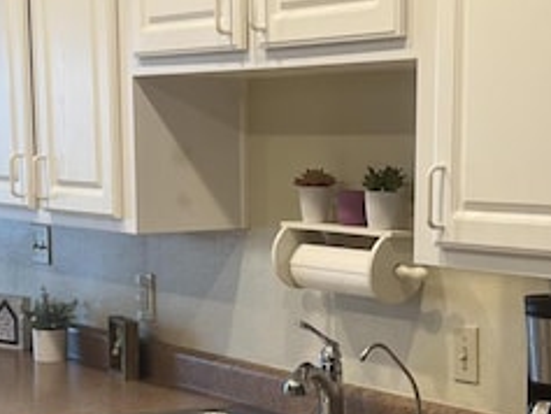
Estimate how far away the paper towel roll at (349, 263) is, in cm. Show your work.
Endpoints: (270, 256), (428, 272)
Actual size ~ 31.6 cm
Size in the image = sqrt((428 - 270)**2 + (272 - 256)**2) = 159 px
Focal length ~ 1460 px
Distance from the camera = focal length * actual size / size in the image = 1460 * 31.6 / 159 = 290.2 cm
